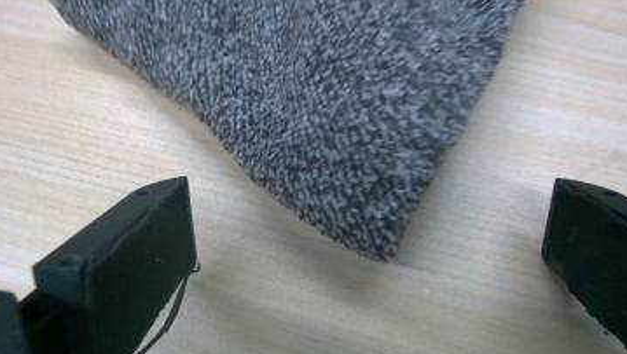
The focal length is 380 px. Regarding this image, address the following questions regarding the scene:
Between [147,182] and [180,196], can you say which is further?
[147,182]

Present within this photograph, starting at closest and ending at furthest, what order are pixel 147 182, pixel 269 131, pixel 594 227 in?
1. pixel 594 227
2. pixel 269 131
3. pixel 147 182

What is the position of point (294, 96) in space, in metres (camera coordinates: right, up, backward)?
(-0.005, 0.020, -0.094)

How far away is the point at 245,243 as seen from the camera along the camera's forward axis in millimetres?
107

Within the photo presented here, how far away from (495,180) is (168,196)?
0.285ft

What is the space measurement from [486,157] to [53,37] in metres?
0.167

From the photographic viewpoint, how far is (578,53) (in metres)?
0.124

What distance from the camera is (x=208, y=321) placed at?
99 mm

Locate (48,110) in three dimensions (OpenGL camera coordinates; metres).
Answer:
(-0.092, 0.023, -0.136)

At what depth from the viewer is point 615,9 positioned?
0.429 feet

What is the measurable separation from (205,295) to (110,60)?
0.098 meters

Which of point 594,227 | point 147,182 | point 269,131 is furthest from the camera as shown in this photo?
point 147,182

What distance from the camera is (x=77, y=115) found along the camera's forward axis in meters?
0.134

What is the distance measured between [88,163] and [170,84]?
40mm

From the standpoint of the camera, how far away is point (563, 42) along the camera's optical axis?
12.7cm

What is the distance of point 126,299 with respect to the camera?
0.064 m

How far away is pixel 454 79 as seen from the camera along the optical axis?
0.290 ft

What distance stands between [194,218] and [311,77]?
2.11 inches

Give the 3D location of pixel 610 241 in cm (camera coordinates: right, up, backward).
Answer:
(5.4, -1.2, -6.5)

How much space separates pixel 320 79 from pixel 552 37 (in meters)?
0.096

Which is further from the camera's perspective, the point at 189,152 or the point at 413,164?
the point at 189,152

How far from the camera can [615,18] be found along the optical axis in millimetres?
129

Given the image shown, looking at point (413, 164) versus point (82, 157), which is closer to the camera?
point (413, 164)
